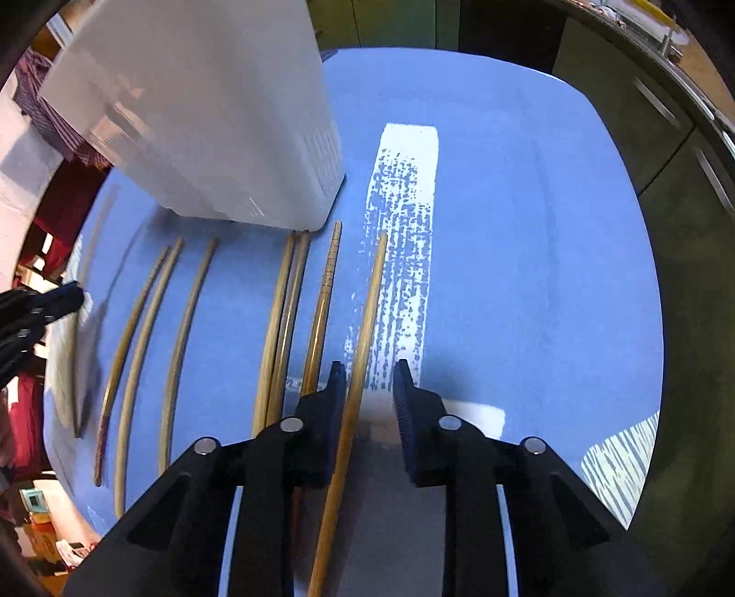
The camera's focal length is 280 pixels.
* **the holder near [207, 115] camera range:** 69 mm
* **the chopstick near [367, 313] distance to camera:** 141 mm
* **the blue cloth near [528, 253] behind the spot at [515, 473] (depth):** 77 mm
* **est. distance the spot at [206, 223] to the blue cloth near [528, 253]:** 210 mm
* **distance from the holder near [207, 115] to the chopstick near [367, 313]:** 113 mm
